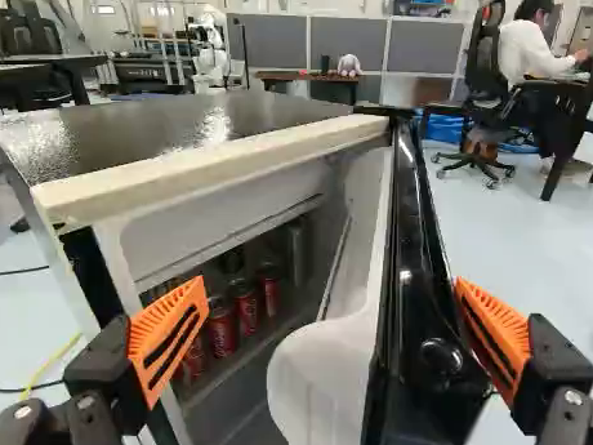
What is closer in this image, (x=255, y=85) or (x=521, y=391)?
(x=521, y=391)

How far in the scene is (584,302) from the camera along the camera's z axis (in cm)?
117.4

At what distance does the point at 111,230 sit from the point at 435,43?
3.986m

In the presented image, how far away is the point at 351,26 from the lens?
311.8 centimetres

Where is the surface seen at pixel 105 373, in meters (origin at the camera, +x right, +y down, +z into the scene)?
(-0.065, 0.052, 0.114)

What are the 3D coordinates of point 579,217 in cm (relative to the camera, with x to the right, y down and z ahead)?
(181.6, -3.1, 177.9)

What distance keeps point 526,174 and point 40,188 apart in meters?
3.051

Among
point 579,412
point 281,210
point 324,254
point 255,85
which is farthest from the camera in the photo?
point 255,85

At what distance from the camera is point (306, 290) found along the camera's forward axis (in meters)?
0.725

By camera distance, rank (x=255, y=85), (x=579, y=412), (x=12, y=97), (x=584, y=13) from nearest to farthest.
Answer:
(x=579, y=412), (x=12, y=97), (x=255, y=85), (x=584, y=13)

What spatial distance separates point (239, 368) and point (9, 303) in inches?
48.82

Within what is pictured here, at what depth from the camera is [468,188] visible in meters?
2.188

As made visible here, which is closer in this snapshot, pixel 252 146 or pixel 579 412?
pixel 579 412

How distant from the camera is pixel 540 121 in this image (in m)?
1.988

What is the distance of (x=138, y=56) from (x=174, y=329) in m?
5.920

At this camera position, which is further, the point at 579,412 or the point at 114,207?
the point at 114,207

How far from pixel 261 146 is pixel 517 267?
1.570 meters

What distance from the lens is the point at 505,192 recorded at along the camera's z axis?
2.112 meters

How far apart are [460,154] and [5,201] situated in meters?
3.358

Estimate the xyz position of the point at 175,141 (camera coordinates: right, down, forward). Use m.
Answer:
(-0.126, -0.086, 0.340)

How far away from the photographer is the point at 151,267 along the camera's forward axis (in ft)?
1.239

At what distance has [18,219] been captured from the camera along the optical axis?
1.849 meters

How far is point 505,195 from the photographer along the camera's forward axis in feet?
6.808
